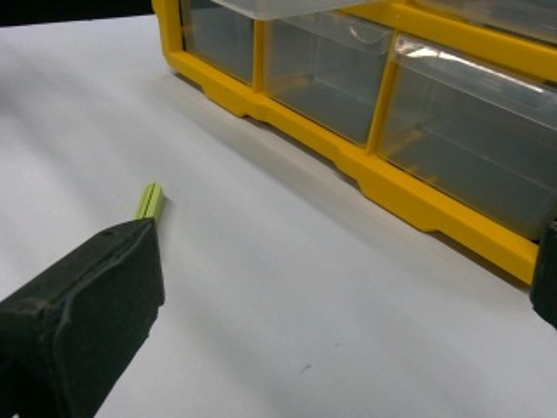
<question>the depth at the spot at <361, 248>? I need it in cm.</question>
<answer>22.7 centimeters</answer>
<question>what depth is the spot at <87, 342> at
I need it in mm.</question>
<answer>64 millimeters</answer>
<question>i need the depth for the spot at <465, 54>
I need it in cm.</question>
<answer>18.0 centimeters</answer>
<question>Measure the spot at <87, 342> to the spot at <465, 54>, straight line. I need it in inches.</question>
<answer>7.7 inches</answer>
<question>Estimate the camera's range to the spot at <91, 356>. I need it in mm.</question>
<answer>65 millimeters</answer>
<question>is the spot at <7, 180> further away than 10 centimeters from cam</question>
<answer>yes</answer>
